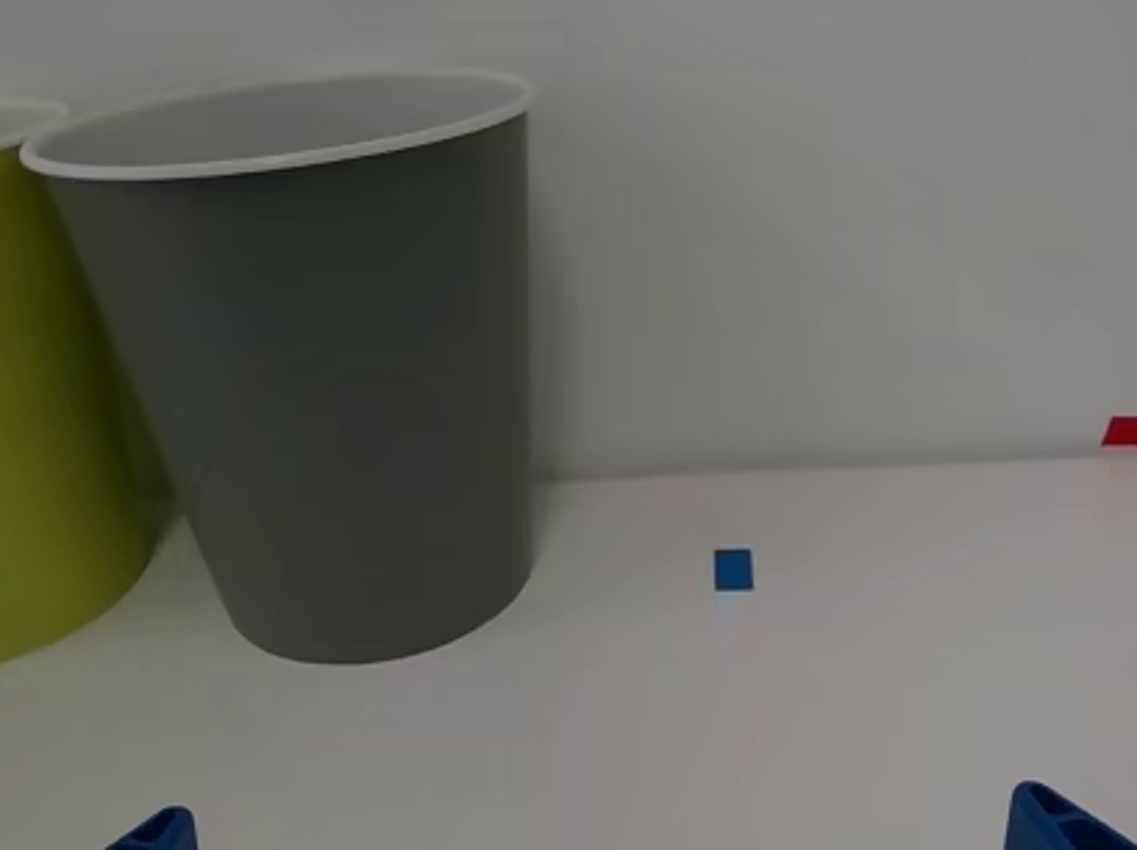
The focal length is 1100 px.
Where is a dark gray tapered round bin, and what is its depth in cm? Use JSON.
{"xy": [329, 340], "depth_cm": 40.8}
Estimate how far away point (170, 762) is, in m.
0.448
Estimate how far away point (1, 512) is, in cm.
49.4
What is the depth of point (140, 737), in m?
0.464
